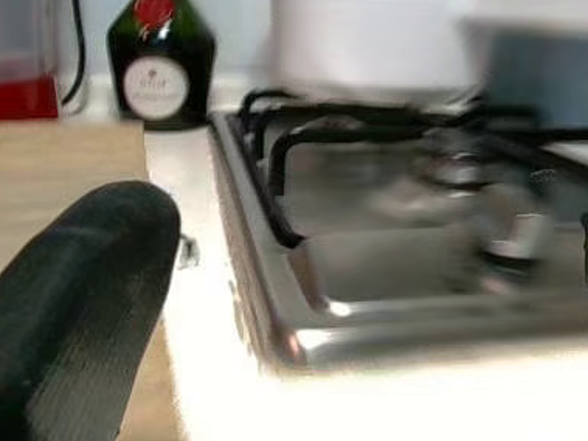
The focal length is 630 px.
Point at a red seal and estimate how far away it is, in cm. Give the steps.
Position in the image: (154, 6)
Edges: (134, 11), (172, 11)
Apparent span = 172 - 134 = 38 px
Actual span ≈ 3.4 cm
Distance = focal length * actual span / apparent span = 630 * 3.4 / 38 = 56.4 cm
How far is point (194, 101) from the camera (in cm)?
58.4
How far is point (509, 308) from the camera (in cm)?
22.6
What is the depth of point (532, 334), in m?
0.22
